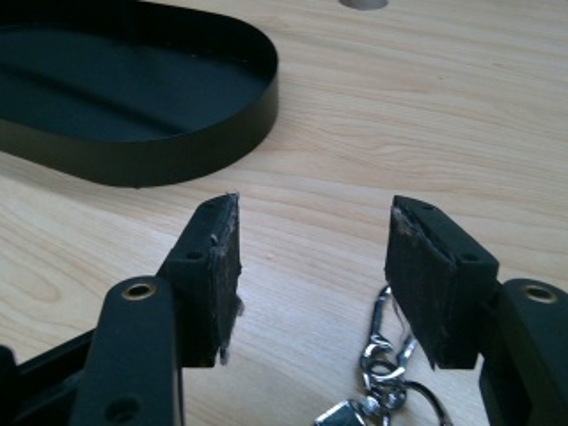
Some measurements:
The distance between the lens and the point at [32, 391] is 6.1cm.
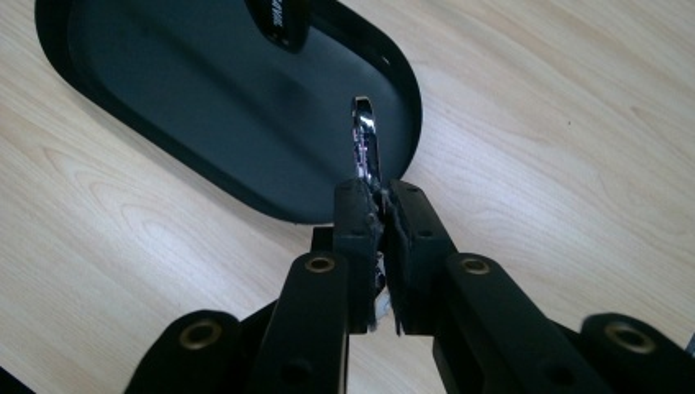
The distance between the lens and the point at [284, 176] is 26.6cm.
